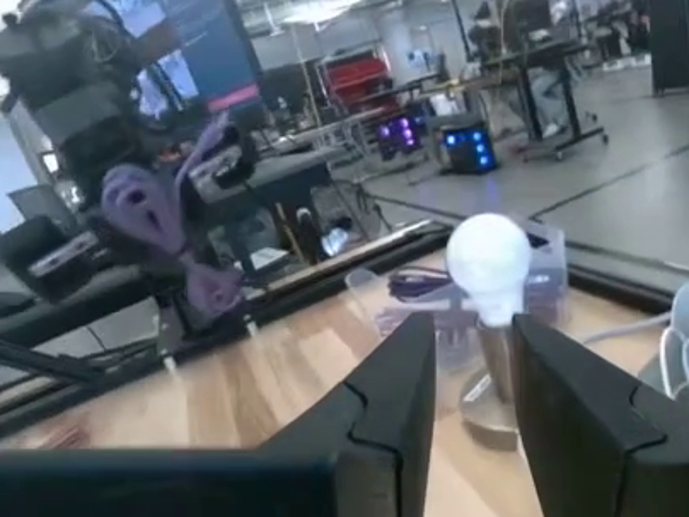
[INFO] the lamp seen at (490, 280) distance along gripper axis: 23.9 cm
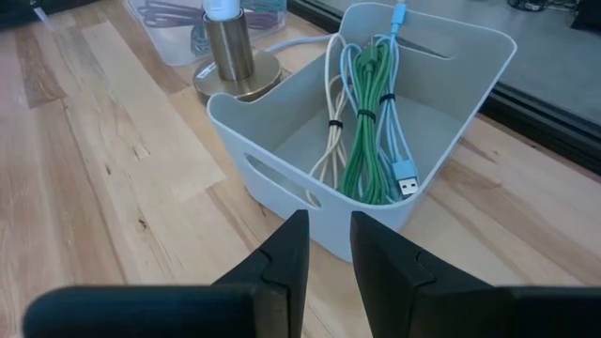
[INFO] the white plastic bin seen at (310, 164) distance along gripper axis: 15.0 cm
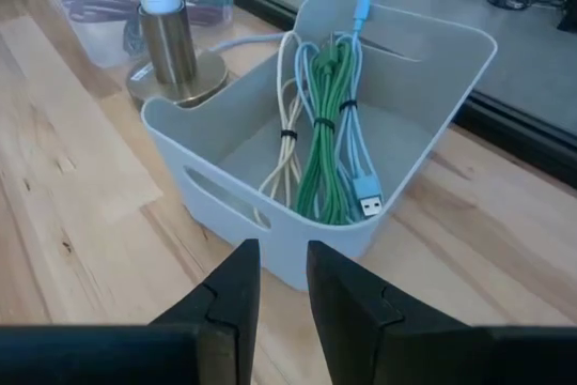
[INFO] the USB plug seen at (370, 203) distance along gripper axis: 10.1 cm
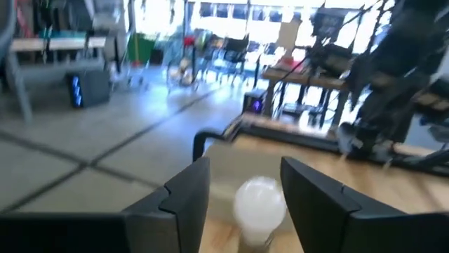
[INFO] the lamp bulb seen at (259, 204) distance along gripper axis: 10.2 cm
